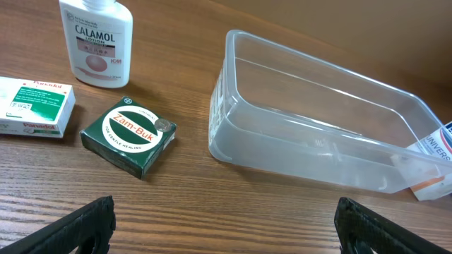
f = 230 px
Which way should the camera pan to bring the bottle at (97,20) to the centre of the view, right or left?
[A] left
[B] right
[A]
If the robot grabbed at the view's centre and missed the bottle at (97,20), on which side of the bottle at (97,20) did that attempt land, left or right?
[A] left
[B] right
[B]
